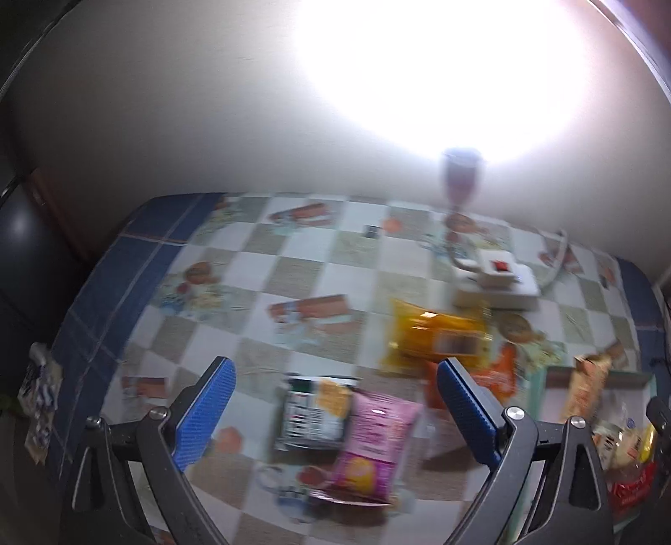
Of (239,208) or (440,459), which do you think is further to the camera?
(239,208)

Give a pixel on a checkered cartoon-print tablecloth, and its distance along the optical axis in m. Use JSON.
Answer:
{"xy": [293, 285], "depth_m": 0.309}

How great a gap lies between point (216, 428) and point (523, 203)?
50.7 centimetres

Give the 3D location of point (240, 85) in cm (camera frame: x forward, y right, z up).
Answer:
(27.9, -14.1, 30.5)

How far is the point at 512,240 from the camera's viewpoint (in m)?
0.313

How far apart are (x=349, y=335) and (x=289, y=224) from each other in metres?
0.201

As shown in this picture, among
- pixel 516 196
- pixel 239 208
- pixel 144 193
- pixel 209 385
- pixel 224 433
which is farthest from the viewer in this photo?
pixel 144 193

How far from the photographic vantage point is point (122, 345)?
27.5 centimetres

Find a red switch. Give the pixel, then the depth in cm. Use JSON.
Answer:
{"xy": [500, 266], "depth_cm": 23.4}

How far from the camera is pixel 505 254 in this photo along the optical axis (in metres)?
0.241

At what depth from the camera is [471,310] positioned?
26.5cm

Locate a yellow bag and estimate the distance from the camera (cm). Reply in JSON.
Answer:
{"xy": [436, 337], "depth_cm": 21.4}

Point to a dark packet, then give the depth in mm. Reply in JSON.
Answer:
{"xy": [315, 412], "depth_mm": 199}

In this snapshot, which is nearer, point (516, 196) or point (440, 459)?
point (440, 459)

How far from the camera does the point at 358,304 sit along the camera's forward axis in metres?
0.286

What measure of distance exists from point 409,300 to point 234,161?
14.76 inches

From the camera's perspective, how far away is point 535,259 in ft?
0.961

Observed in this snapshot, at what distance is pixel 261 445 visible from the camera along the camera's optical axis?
204 millimetres

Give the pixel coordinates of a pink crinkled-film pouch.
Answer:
(371, 444)

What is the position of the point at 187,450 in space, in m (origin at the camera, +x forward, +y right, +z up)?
(0.061, -0.048, -0.053)

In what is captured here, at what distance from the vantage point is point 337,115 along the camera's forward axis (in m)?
0.300

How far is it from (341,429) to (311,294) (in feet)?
0.519
